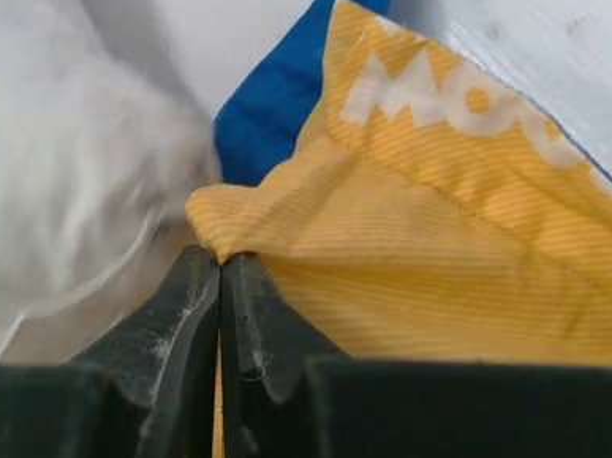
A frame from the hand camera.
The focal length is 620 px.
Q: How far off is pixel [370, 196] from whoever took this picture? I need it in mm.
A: 186
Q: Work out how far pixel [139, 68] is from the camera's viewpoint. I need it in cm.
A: 35.4
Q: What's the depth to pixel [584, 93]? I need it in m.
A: 0.259
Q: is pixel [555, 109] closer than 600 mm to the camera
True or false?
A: True
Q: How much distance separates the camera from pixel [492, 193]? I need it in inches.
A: 7.9
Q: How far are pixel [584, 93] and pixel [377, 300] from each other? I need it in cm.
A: 14.6
